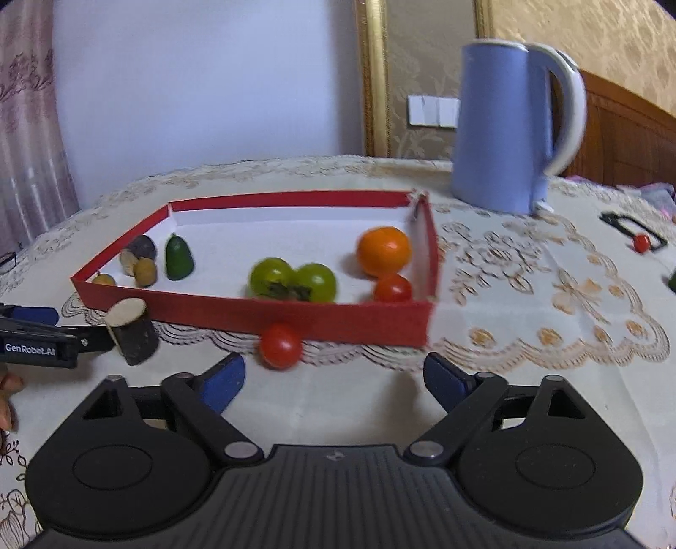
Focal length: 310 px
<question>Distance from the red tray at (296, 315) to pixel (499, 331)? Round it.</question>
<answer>13 centimetres</answer>
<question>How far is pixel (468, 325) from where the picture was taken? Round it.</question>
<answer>20 centimetres</answer>
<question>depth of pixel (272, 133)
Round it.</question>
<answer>90 centimetres</answer>
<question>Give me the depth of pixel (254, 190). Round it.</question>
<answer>47 centimetres</answer>
